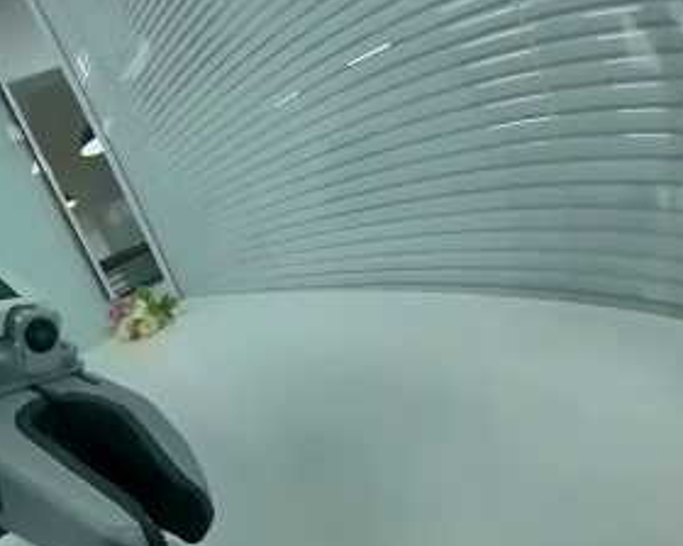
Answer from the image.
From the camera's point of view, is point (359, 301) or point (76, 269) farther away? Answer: The farther one is point (76, 269).
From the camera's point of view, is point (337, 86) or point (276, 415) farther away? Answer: The farther one is point (337, 86).
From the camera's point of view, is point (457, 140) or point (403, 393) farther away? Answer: The farther one is point (457, 140).
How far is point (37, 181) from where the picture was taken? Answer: That's 131 cm.
